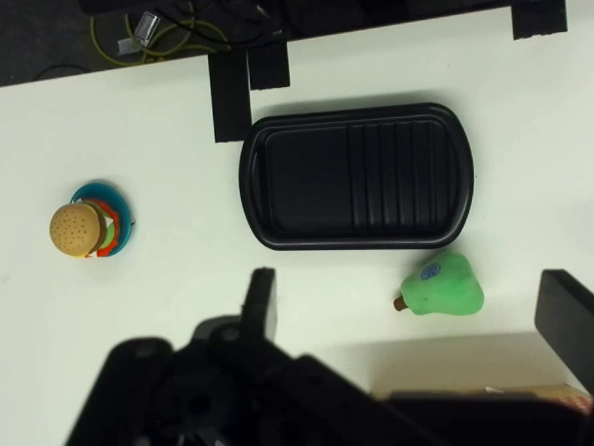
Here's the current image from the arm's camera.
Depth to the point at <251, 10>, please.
From the lens, the point at <251, 10> is about 481 millimeters away.
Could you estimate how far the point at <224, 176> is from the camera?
The point at <224, 176> has a depth from the camera of 595 millimeters.
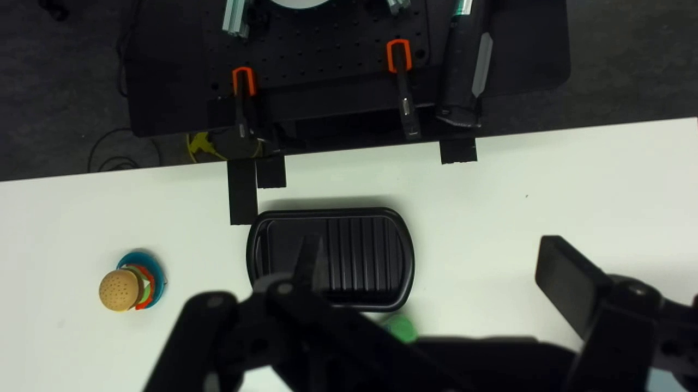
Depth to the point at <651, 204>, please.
From the lens, the point at <651, 204> is about 525 millimeters away.
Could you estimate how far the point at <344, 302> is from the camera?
The point at <344, 302> has a depth from the camera of 594 millimeters.
